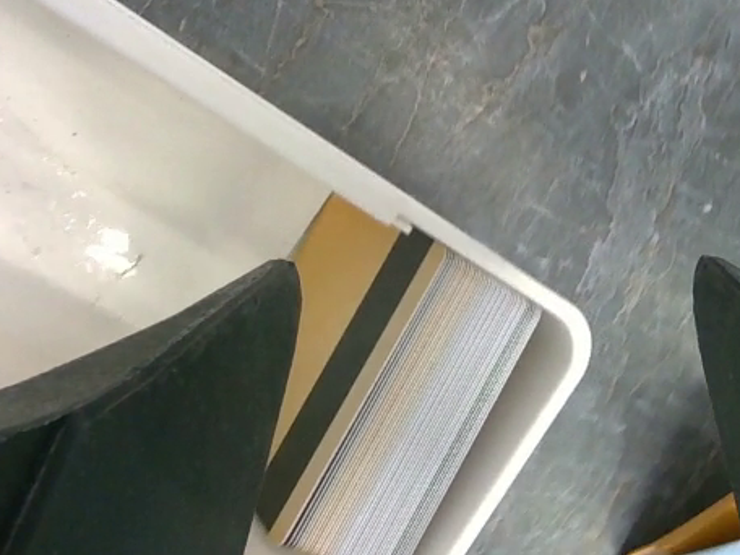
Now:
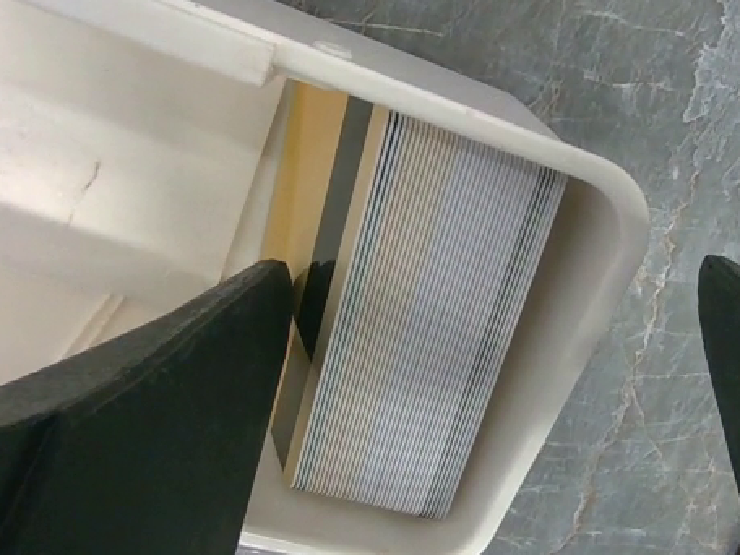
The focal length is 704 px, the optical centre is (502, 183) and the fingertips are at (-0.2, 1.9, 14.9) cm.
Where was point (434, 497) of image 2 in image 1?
out of view
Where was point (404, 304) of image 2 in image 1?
[413, 399]
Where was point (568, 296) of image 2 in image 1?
[521, 404]
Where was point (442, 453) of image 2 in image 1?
[409, 520]
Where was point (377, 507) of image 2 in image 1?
out of view
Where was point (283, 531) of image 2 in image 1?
out of view
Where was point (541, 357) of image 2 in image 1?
[499, 445]
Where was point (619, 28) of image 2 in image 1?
[546, 219]
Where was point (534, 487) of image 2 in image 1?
out of view
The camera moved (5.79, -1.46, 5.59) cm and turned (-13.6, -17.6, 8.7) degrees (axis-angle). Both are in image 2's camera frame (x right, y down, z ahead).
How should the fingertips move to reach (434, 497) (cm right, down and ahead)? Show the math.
In image 1: out of view, so can't triangulate
Depth ≈ 14.7 cm
Right of the camera = (x - centre x) * depth / focal length = (434 - 502) * 14.7 / 704 = -1.4 cm
Down from the camera = (y - centre y) * depth / focal length = (497 - 183) * 14.7 / 704 = 6.6 cm
From the fingertips = (right, down, depth) - fingertips = (-1.4, 6.6, 14.7) - (-0.2, 1.9, 14.9) = (-1.2, 4.7, -0.2) cm
Between the fingers? no
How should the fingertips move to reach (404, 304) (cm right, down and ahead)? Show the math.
In image 1: (413, 399)
Lens distortion: small
Corrected for the turn = (413, 399) rotated by (13.6, 17.6, -8.7) degrees = (651, 221)
Disparity in x = 651 - 404 = 247 px
Pixels from centre = 651 - 502 = 149 px
Depth = (focal length * move right - pixels from centre * move ahead) / disparity = (704 * 5.79 - 149 * 5.59) / 247 = (4076.16 - 832.91) / 247 = 3243.25 / 247 = 13.1 cm
Right of the camera = (x - centre x) * depth / focal length = (404 - 502) * 13.1 / 704 = -1.8 cm
Down from the camera = (y - centre y) * depth / focal length = (304 - 183) * 13.1 / 704 = 2.3 cm
From the fingertips = (right, down, depth) - fingertips = (-1.8, 2.3, 13.1) - (-0.2, 1.9, 14.9) = (-1.6, 0.4, -1.8) cm
Between the fingers? maybe
